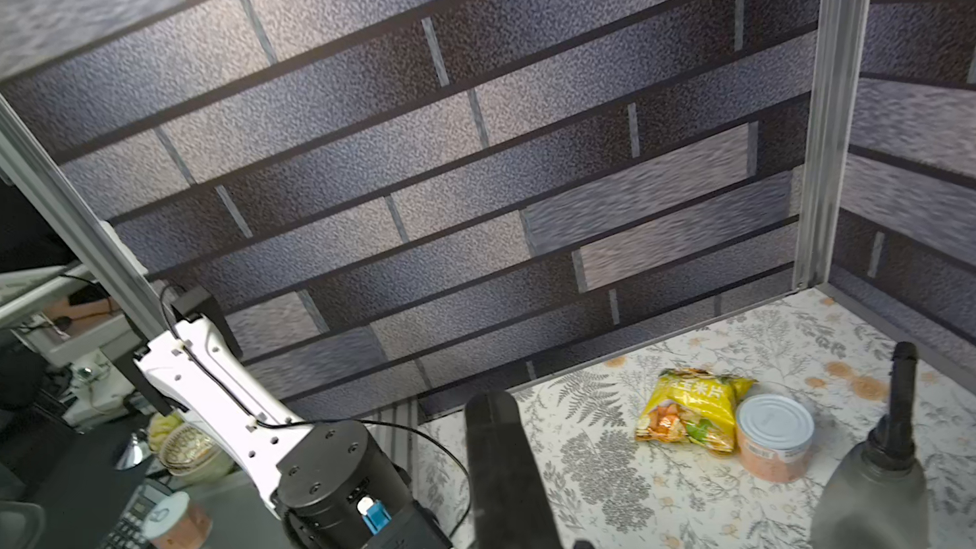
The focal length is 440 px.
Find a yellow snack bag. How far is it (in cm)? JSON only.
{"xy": [689, 413], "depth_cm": 57.3}
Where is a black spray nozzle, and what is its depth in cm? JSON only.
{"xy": [892, 451], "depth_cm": 35.1}
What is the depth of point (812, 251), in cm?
74.5
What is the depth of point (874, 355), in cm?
60.2
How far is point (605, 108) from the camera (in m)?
0.599
